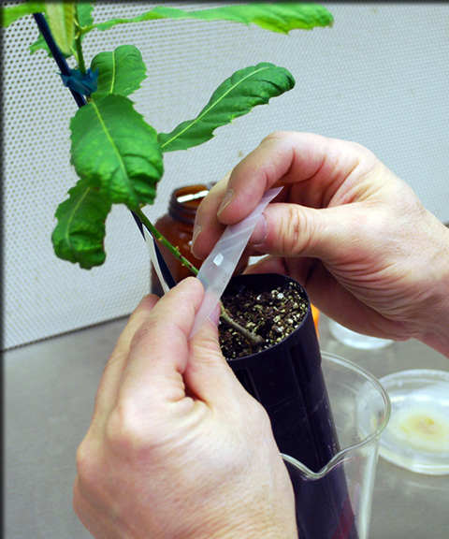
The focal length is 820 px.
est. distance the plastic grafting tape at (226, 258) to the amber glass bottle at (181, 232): 18.3 cm.
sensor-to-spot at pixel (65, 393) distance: 66.3 cm.
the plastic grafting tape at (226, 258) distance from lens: 44.1 cm.
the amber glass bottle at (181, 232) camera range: 62.0 cm.
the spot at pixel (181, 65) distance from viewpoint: 62.5 cm.
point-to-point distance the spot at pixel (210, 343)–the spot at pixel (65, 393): 28.0 cm.
